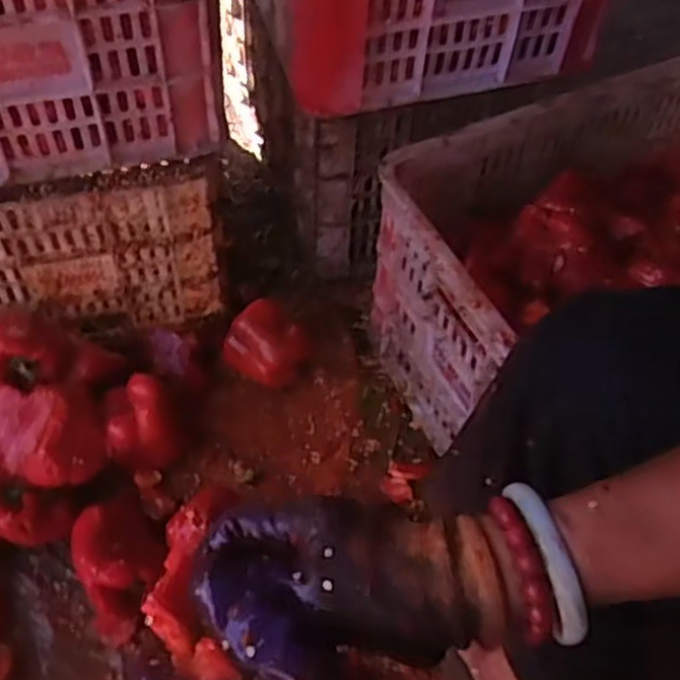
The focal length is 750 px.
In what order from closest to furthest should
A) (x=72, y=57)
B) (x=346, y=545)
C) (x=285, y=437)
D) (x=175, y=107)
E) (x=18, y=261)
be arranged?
(x=346, y=545)
(x=72, y=57)
(x=175, y=107)
(x=18, y=261)
(x=285, y=437)

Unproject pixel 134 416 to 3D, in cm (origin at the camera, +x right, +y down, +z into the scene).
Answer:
(-22.2, 7.7, 81.2)

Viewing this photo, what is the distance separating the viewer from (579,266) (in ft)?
2.535

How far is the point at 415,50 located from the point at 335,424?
437 millimetres

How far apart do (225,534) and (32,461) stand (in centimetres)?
45.6

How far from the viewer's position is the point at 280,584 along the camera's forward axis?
375mm

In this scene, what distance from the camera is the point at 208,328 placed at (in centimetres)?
97.3

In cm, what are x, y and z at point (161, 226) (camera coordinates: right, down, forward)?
(-19.6, -12.6, 80.3)

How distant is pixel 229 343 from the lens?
36.24 inches

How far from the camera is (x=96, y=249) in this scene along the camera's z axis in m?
0.807

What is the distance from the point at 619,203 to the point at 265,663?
26.20 inches

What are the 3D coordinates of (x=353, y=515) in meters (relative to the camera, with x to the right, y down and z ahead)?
(0.005, 0.082, 0.388)

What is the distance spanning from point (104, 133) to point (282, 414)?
39.6 cm

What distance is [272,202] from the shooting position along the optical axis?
1104 mm

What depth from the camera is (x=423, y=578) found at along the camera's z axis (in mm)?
367

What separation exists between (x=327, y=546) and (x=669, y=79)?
2.482ft

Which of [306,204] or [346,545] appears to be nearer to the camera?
[346,545]

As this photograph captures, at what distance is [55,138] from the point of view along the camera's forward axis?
684 mm

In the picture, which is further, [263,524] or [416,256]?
[416,256]

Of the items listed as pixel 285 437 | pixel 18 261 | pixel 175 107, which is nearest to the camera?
pixel 175 107

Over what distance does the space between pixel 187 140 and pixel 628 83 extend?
0.516m

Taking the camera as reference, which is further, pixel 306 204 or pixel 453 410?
pixel 306 204

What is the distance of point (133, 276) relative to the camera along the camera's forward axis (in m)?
0.863
